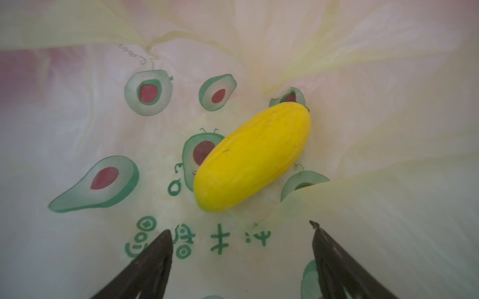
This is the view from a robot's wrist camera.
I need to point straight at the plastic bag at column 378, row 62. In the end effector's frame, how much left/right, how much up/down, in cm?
It's 17.9 centimeters to the right and 7.6 centimeters up in the gripper's frame.

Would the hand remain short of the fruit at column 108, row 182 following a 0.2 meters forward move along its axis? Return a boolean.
false

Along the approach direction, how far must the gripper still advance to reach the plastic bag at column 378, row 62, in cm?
17.3 centimeters from the fingertips.

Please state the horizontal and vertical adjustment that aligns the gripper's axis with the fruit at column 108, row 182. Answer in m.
To center the fruit at column 108, row 182 on the tool axis, the gripper moves 0.141 meters to the left and 0.029 meters down.

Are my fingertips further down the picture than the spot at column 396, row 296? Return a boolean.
False.

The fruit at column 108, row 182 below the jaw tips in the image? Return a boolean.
False.

